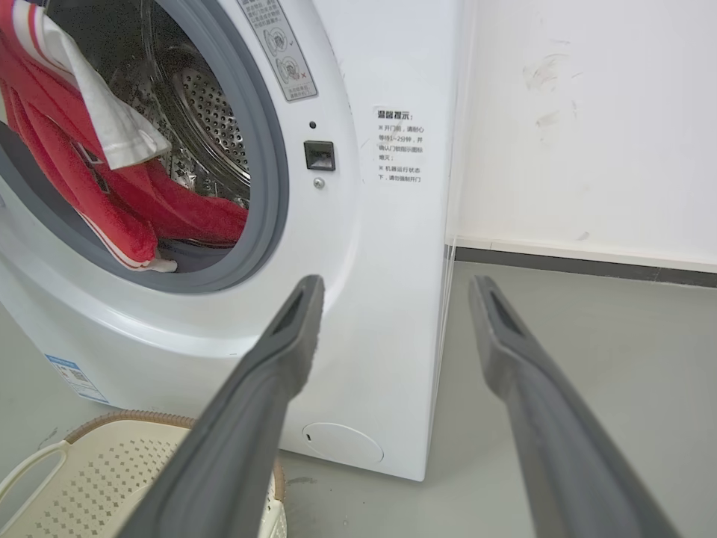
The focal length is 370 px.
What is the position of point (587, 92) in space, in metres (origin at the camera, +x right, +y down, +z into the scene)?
(0.444, -0.345, 0.664)

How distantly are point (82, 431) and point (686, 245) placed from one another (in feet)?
3.790

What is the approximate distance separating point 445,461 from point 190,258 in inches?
18.26

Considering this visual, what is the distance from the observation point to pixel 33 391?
726 mm

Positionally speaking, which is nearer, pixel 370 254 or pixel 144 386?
pixel 370 254

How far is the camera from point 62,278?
0.483 m

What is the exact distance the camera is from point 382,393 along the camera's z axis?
40.5cm

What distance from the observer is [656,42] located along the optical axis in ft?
1.908

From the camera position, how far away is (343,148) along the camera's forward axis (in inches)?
10.61

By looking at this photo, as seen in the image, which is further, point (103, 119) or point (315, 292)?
point (103, 119)

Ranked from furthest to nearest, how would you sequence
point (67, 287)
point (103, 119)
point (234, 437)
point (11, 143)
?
point (67, 287)
point (11, 143)
point (103, 119)
point (234, 437)

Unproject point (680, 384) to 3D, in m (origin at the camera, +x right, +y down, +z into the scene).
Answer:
(0.583, 0.210, 0.602)

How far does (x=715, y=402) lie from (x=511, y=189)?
0.558m

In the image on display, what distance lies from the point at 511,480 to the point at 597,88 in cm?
71.2

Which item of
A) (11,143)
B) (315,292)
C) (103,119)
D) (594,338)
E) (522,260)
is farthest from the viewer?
(522,260)

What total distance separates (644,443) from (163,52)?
1042 millimetres

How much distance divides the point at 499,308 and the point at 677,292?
99.8 centimetres

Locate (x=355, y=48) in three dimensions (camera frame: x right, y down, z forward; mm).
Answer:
(-2, -129, 212)

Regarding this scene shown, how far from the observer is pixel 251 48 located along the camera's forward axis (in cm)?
25.0

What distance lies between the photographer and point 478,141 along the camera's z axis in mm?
788

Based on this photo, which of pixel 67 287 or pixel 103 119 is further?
pixel 67 287

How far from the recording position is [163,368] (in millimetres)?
507

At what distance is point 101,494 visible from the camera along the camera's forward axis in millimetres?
512
